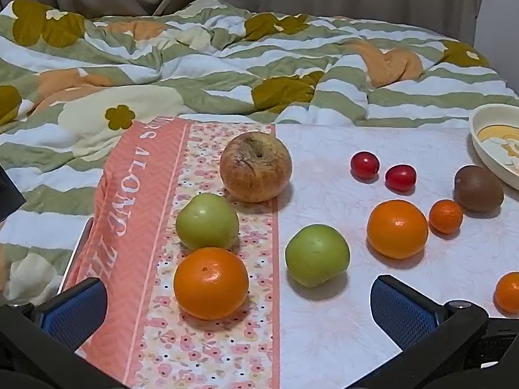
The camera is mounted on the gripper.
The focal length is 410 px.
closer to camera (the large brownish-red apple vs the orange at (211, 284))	orange
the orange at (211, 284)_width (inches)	2.3
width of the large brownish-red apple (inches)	2.7
